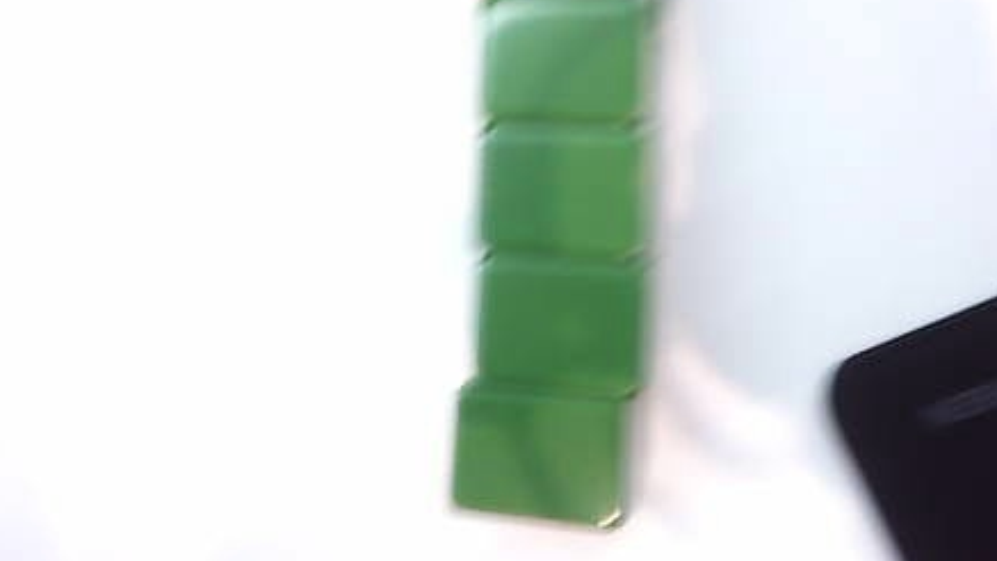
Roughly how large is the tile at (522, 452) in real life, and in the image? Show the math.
True size ≈ 4.1 cm
Edges: (457, 444), (623, 465)
Size in pixels = √((623 - 457)² + (465 - 444)²) = 167 px
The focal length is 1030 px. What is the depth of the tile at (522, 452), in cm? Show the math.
Depth = focal length × true size / size in pixels = 1030 × 4.1 / 167 = 25.3 cm
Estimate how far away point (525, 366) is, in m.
0.251
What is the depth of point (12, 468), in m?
0.328
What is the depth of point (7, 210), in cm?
33.1
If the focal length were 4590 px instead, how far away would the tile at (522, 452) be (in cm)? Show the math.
Depth = focal length × true size / size in pixels = 4590 × 4.1 / 167 = 112.7 cm
